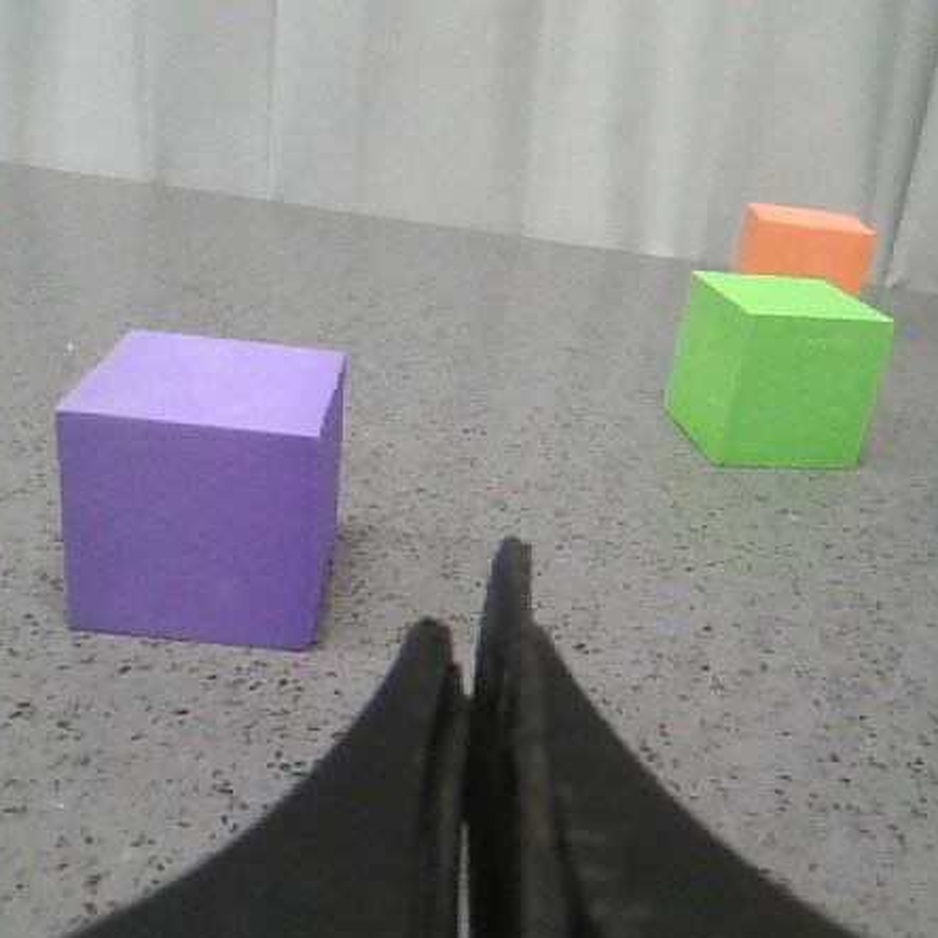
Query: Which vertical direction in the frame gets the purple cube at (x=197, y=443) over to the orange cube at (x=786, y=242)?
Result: up
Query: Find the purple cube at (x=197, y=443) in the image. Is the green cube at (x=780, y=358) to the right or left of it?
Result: right
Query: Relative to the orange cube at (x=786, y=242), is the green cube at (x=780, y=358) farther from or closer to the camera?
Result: closer
